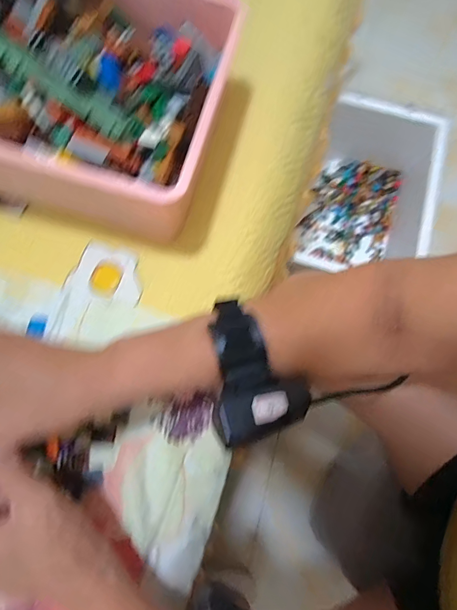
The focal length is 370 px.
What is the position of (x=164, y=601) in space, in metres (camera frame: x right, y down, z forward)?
(-0.052, 0.241, 0.299)

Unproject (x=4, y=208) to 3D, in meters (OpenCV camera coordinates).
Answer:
(-0.244, -0.104, 0.400)

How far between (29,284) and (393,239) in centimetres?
110.4

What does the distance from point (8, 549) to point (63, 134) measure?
0.317 meters

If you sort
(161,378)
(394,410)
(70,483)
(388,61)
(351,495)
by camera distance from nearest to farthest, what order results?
(161,378)
(70,483)
(394,410)
(351,495)
(388,61)

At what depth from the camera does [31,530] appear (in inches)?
9.32

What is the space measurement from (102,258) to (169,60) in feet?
0.661

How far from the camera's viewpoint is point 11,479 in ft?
0.807

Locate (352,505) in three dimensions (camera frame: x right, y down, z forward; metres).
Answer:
(0.187, 0.302, 0.555)

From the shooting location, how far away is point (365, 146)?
3.304ft

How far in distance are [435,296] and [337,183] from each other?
75.5 cm

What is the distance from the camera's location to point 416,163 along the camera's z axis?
3.287 feet

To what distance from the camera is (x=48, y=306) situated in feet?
1.214

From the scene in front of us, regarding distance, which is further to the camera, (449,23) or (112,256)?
(449,23)

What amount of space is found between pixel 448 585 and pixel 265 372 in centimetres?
27.7

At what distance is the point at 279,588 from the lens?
671 millimetres

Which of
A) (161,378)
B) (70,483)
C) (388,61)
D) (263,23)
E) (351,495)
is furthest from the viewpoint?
(388,61)

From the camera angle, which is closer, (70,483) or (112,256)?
(70,483)

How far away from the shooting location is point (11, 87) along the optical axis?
321mm

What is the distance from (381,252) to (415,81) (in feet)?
1.766

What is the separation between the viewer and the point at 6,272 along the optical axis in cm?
37.9

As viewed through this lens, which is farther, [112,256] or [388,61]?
[388,61]

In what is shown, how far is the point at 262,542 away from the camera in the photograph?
71.4 centimetres
